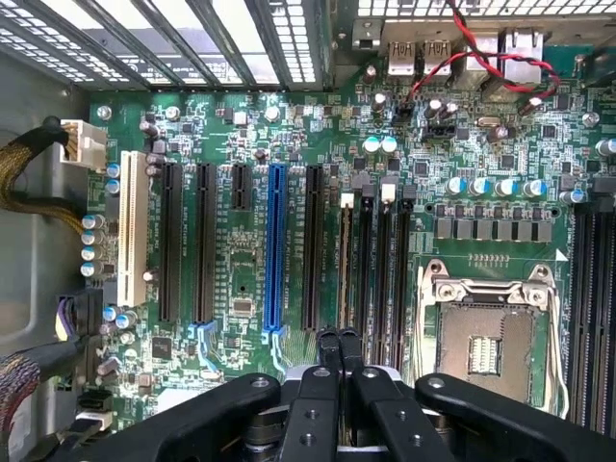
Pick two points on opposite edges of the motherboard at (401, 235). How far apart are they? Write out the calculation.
True size ≈ 27.2 cm
Opposite edges: (87, 245), (574, 230)
Apparent size = √((574 − 87)² + (245 − 230)²) = 487 px
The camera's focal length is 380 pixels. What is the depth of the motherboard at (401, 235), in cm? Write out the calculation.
Distance from the camera = focal length × true size ÷ apparent size = 380 × 27.2 ÷ 487 = 21.2 cm
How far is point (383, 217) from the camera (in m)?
0.205
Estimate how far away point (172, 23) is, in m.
0.148
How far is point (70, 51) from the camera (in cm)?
17.3
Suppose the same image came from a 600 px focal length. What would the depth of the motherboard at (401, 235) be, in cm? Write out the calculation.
Distance from the camera = focal length × true size ÷ apparent size = 600 × 27.2 ÷ 487 = 33.5 cm
